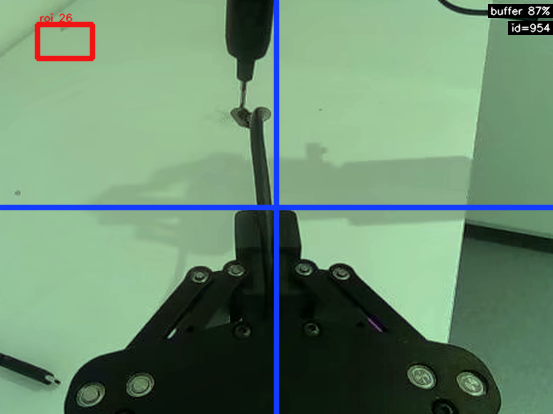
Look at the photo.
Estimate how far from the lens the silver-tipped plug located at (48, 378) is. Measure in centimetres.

24.9

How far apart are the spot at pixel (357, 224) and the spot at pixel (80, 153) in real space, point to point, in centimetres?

23.0

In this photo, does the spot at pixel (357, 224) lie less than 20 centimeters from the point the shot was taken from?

No

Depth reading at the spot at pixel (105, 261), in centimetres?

31.1

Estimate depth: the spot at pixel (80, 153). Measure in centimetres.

38.3

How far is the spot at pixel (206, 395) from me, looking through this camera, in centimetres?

10.2

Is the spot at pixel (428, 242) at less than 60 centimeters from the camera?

Yes

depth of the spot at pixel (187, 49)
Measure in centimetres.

52.0

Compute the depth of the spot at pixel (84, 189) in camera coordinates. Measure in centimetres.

35.5

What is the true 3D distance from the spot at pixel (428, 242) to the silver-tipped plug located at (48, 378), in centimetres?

24.7

